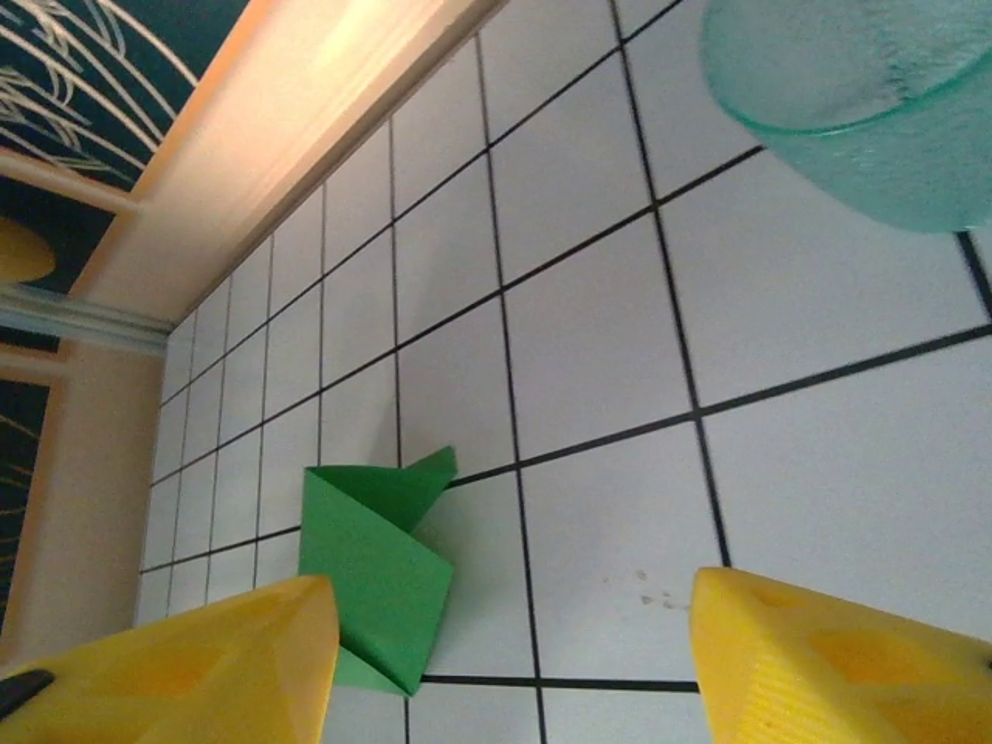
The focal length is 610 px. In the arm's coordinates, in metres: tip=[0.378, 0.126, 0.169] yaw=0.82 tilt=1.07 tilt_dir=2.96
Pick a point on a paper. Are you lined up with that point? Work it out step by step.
Paper: at (377, 566)
Spot straight below the gripper: (851, 601)
Gap right in the image ≈ -0.210 m
Gap up in the image ≈ 0.023 m
Image right, in the arm's axes = (cos(yaw), sin(yaw)) = (cos(0.82), sin(0.82)) = (0.682, 0.731)
Image up, in the arm's axes = (-sin(yaw), cos(yaw)) = (-0.731, 0.682)
Move = gap right · image right + gap up · image up = -0.210 · (0.682, 0.731) + 0.023 · (-0.731, 0.682) = (-0.160, -0.138) m
Goal = tip + move = (0.378, 0.126) + (-0.160, -0.138) = (0.218, -0.012) m
Distance to move = √((-0.160)² + (-0.138)²) = 0.211 m
Lined up (within 0.02 m)? 0.211 ≥ 0.02, so no
